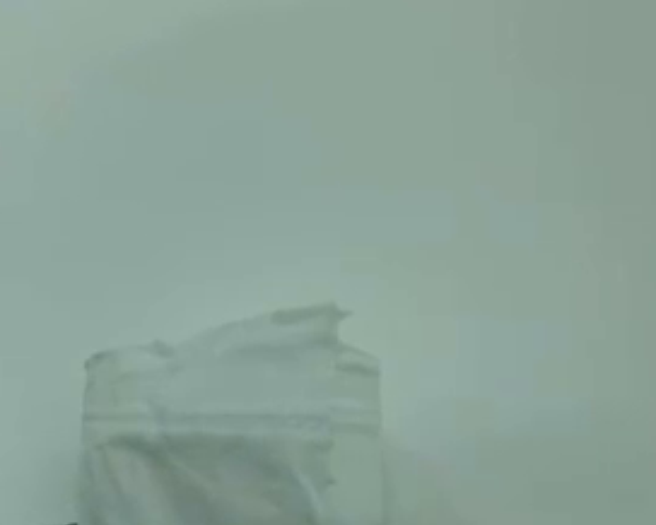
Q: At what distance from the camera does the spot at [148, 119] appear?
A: 9.1 inches
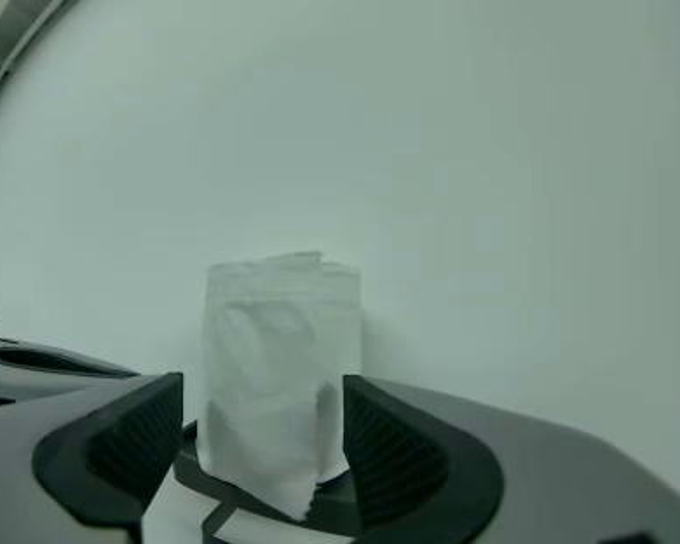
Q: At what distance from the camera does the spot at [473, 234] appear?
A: 7.7 inches
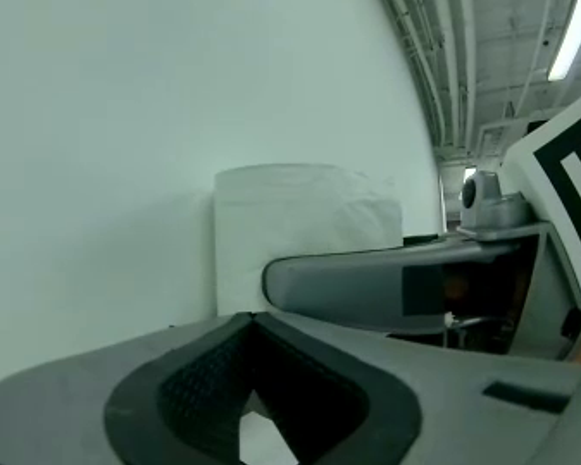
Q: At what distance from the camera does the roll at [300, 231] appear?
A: 5.1 inches
